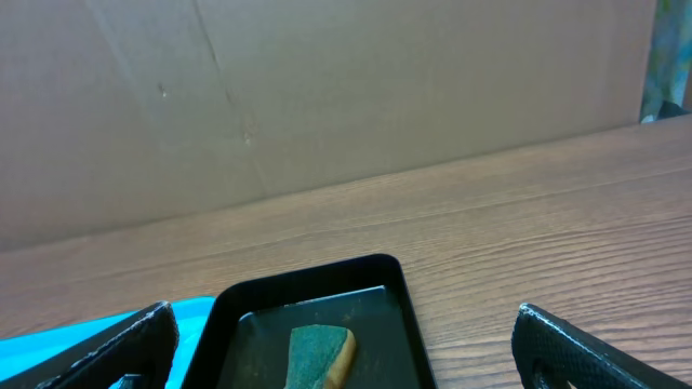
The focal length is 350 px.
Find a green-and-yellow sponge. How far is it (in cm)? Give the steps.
Pixel: (319, 354)
Opposite edges: (289, 355), (351, 361)
Span in pixels = sqrt((351 - 289)^2 + (361 - 355)^2) = 62 px
Actual span: about 5.1 cm
Depth = focal length * actual span / span in pixels = 350 * 5.1 / 62 = 28.8 cm
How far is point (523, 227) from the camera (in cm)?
40.8
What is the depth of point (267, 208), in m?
0.616
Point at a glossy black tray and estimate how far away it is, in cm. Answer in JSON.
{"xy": [314, 280], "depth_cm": 36.2}
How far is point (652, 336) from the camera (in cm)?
26.0
